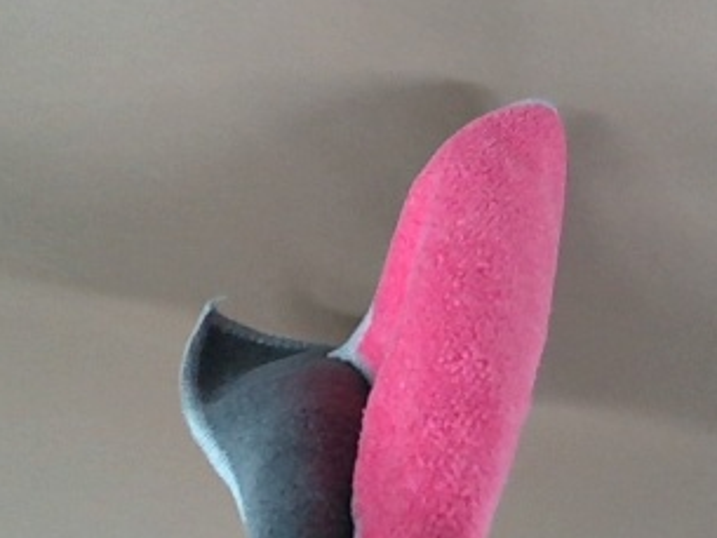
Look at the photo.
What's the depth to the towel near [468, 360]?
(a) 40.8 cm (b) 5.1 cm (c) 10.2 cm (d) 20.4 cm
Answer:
d
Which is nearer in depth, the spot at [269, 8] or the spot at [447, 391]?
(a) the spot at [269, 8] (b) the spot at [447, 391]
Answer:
b
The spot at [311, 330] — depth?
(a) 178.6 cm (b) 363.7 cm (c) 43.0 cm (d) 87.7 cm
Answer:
c
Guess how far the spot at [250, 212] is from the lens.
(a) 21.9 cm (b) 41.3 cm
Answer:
b
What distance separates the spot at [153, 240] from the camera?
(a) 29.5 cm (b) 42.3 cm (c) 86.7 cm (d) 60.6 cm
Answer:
b
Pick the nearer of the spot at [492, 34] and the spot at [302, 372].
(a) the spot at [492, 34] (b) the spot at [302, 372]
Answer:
b
